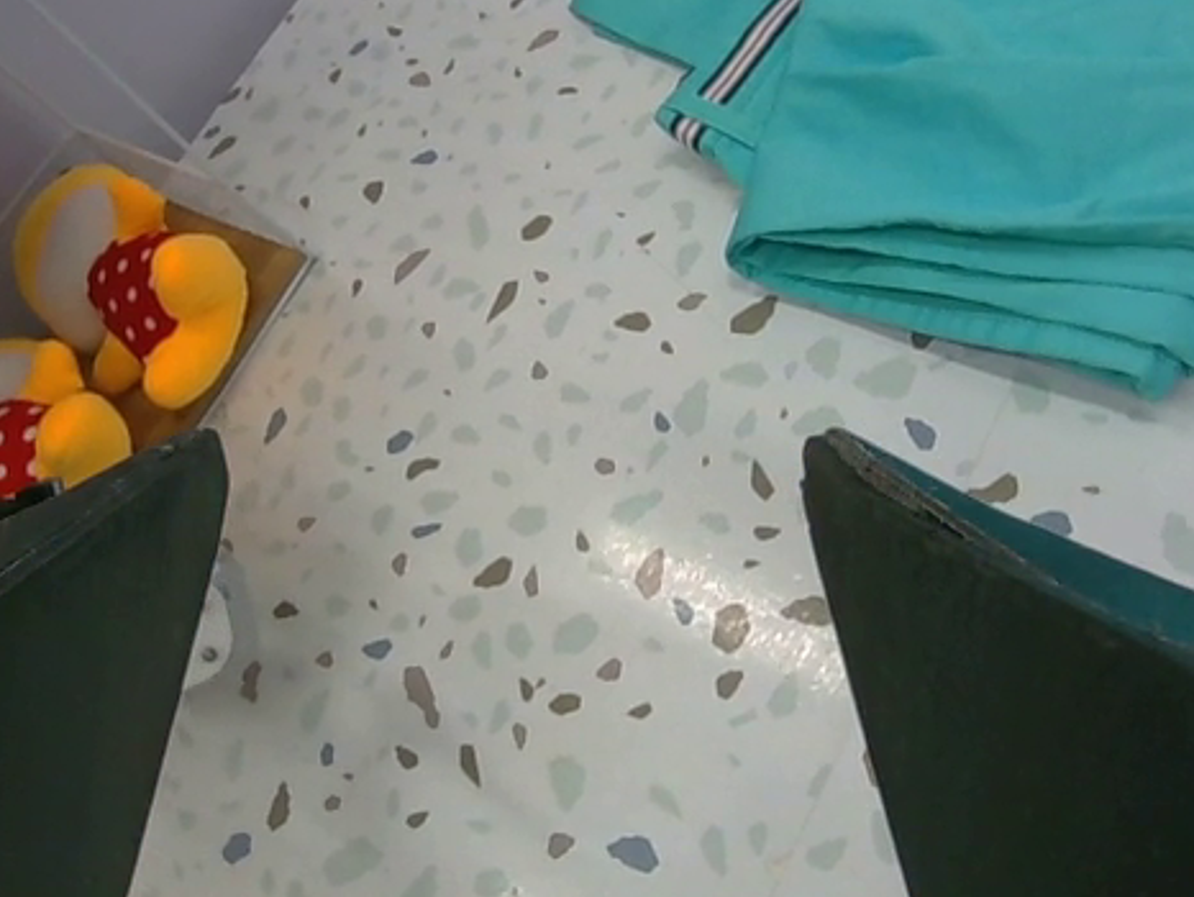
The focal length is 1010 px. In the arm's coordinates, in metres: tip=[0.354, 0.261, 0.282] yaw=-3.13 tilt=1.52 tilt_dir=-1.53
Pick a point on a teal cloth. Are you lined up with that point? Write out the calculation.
Teal cloth: pixel (1023, 131)
Spot straight below the gripper: (876, 795)
Gap right in the image ≈ 0.110 m
Gap up in the image ≈ 0.214 m
Image right, in the arm's axes = (cos(yaw), sin(yaw)) = (cos(-3.13), sin(-3.13)) = (-1.000, -0.012)
Image up, in the arm's axes = (-sin(yaw), cos(yaw)) = (0.012, -1.000)
Move = gap right × image right + gap up × image up = 0.110 × (-1.000, -0.012) + 0.214 × (0.012, -1.000) = (-0.107, -0.215) m
Target = tip + move = (0.354, 0.261) + (-0.107, -0.215) = (0.247, 0.046) m
Length of the move = √((-0.107)² + (-0.215)²) = 0.240 m
Lined up (within 0.02 m)? 0.240 ≥ 0.02, so no
